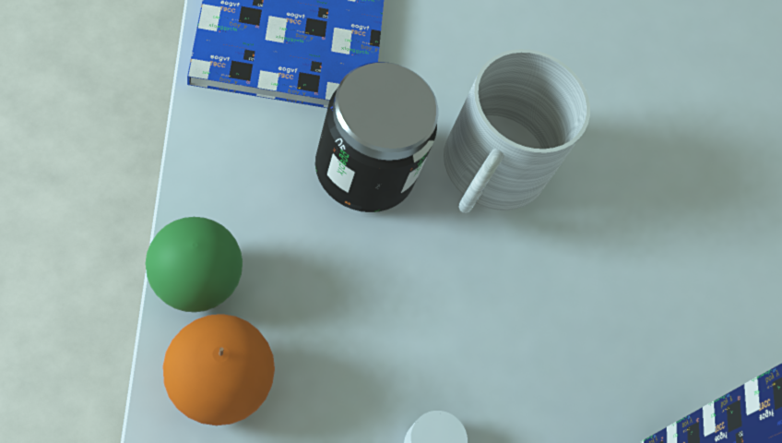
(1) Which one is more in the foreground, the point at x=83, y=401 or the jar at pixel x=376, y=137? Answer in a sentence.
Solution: The jar at pixel x=376, y=137 is the nearer one.
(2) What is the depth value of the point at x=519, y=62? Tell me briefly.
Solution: Depth: 76.3 centimetres.
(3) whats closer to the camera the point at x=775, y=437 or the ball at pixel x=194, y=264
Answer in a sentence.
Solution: The point at x=775, y=437 sits closer.
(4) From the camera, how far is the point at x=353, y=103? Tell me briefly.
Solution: Around 70.2 centimetres.
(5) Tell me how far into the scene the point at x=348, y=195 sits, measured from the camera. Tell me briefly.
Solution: Around 75.2 centimetres.
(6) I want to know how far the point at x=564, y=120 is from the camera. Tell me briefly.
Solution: 78.2 centimetres, roughly.
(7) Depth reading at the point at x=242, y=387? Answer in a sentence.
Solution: It's 63.9 centimetres away.
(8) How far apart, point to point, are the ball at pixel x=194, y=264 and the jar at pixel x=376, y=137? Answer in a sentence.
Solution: That's roughly 15.2 centimetres.
